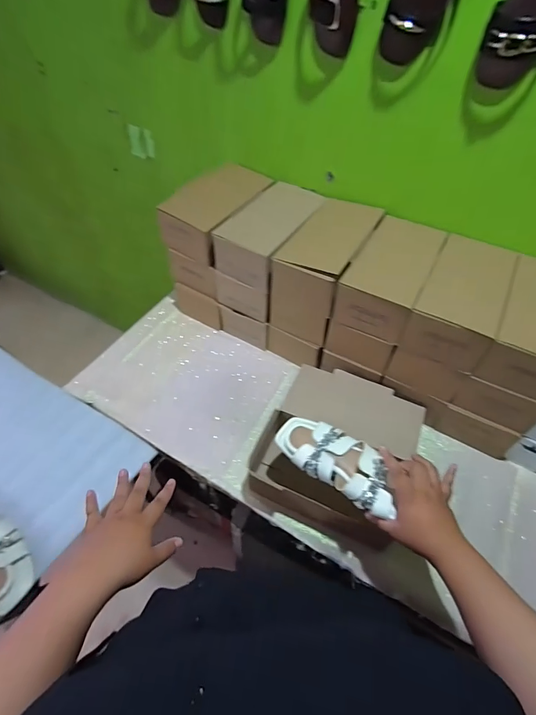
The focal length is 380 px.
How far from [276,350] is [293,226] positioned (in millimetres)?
304

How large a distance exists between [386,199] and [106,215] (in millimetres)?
1657

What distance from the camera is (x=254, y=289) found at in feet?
2.75

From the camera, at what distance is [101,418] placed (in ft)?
2.78

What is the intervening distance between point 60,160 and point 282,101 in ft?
4.73

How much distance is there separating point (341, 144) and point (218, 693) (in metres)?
0.90

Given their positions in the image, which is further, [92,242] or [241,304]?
[92,242]

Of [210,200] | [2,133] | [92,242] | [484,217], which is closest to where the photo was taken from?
[484,217]

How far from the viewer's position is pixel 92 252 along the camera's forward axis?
7.057 feet

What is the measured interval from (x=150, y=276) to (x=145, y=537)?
2.01m

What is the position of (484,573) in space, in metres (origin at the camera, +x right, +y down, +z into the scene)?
(0.259, 0.257, 0.450)

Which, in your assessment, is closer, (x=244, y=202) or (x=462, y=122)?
(x=462, y=122)

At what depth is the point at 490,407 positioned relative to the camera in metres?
0.74

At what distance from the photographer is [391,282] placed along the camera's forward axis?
705 mm

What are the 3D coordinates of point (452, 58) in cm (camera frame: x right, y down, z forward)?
(30.5, -49.5, 62.4)

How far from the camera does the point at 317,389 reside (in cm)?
79.7

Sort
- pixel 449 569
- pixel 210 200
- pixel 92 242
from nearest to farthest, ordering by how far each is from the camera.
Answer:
pixel 449 569 → pixel 210 200 → pixel 92 242

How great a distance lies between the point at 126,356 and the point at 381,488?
678mm

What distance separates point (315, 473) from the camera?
63.0cm

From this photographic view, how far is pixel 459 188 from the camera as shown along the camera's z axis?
0.75m

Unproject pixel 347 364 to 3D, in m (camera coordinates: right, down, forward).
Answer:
(0.179, 0.015, 0.854)

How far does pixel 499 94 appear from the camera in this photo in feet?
2.03

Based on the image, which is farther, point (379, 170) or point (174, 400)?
point (174, 400)
